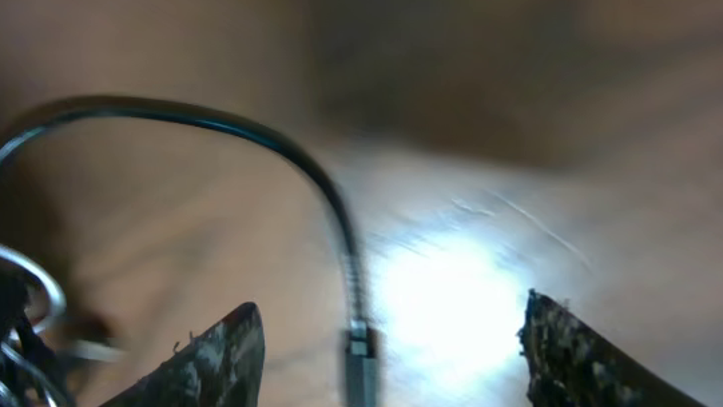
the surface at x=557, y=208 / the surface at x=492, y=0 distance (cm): 7.1
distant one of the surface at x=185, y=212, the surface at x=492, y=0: surface at x=185, y=212
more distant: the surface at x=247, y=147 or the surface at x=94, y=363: surface at x=94, y=363
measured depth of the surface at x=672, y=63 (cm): 12.5
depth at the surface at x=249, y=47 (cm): 14.8
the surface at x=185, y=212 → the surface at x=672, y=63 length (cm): 17.4
